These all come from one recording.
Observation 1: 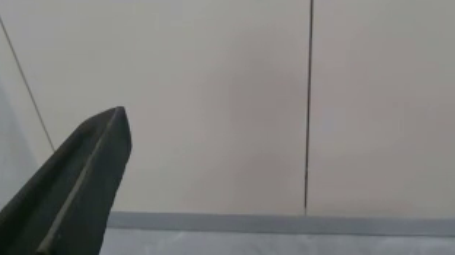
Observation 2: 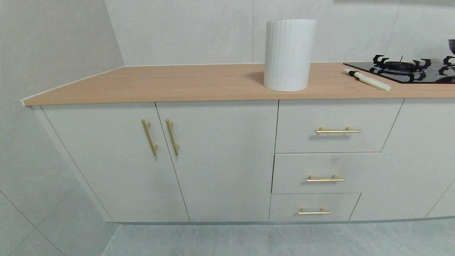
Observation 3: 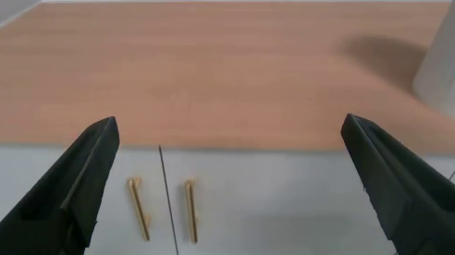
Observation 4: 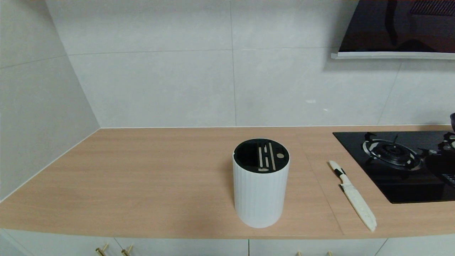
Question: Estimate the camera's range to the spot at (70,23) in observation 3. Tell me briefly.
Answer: Maybe 664 mm.

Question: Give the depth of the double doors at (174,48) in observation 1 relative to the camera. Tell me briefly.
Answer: The camera is 634 mm from the double doors at (174,48) in observation 1.

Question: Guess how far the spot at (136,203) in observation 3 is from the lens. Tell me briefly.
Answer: It's about 419 mm away.

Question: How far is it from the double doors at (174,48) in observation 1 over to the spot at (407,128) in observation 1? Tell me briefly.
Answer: Around 359 mm.

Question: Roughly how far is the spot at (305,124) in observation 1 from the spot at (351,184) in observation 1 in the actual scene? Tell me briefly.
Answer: It's about 157 mm.

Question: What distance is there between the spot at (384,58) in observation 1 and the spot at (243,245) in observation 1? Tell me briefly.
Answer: Straight line: 475 mm.

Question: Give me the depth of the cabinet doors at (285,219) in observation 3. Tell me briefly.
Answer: 486 mm or so.

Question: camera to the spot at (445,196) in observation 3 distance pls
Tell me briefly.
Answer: 88 mm or so.

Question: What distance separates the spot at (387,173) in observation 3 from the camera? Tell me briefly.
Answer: Close to 101 mm.

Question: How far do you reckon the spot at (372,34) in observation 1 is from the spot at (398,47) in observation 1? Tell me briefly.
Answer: 41 mm or so.

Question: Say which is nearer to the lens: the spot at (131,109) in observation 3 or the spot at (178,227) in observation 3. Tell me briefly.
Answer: The spot at (131,109) in observation 3 is nearer the lens.

